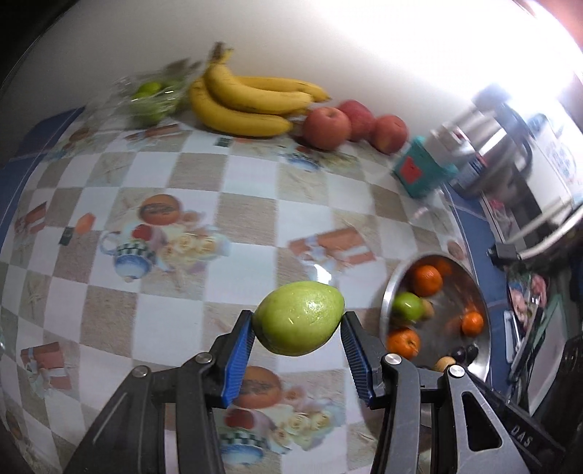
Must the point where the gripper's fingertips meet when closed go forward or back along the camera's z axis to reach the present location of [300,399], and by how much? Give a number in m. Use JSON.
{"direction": "forward", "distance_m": 0.045}

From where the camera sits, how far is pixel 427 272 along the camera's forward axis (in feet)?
0.79

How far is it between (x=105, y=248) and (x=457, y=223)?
575 millimetres

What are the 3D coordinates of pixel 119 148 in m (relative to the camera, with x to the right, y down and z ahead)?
(-0.259, -0.159, 0.224)

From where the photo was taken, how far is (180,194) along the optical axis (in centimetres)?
22.5

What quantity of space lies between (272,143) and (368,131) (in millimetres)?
179

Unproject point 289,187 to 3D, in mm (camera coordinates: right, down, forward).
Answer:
(-7, -87, 271)

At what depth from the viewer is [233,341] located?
91mm

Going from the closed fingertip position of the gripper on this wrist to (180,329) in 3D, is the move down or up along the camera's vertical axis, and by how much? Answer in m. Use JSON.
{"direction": "down", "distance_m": 0.030}

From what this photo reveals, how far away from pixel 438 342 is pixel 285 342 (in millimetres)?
254

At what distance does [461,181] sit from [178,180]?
57.7 centimetres

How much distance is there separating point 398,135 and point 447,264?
24.6cm

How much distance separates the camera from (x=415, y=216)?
325 millimetres

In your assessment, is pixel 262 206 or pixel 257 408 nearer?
pixel 257 408

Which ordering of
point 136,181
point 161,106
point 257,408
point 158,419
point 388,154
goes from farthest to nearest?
point 388,154 > point 161,106 > point 136,181 > point 257,408 > point 158,419

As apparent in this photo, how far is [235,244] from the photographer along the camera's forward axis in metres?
0.22

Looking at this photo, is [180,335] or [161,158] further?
[161,158]

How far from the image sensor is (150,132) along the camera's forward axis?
0.826ft

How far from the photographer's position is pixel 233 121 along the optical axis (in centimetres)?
26.6

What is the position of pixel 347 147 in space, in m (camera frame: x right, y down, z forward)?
(0.091, -0.191, 0.352)

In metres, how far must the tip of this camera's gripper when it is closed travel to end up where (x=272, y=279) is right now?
0.09

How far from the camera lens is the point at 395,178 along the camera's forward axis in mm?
354

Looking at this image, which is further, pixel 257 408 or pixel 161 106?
pixel 161 106

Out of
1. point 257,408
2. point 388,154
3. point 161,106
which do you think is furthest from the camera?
point 388,154

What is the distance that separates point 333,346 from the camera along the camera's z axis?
20.6 cm

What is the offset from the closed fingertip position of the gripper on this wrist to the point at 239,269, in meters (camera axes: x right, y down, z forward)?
(-0.054, -0.022, 0.082)

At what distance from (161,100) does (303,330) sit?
36.0cm
